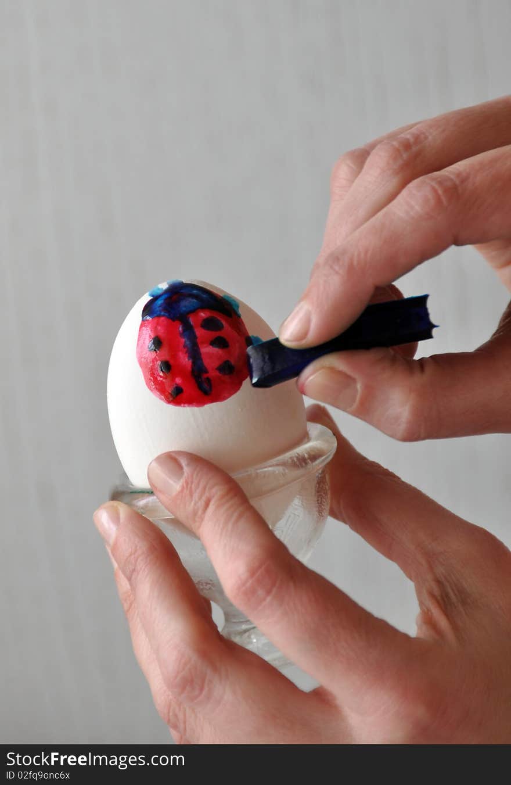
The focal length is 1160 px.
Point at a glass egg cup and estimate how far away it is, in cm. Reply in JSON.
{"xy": [276, 503], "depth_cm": 25.9}
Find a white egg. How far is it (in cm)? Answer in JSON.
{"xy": [203, 424], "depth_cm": 24.9}
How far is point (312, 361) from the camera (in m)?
0.246
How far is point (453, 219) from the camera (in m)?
0.234
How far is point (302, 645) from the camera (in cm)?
22.1
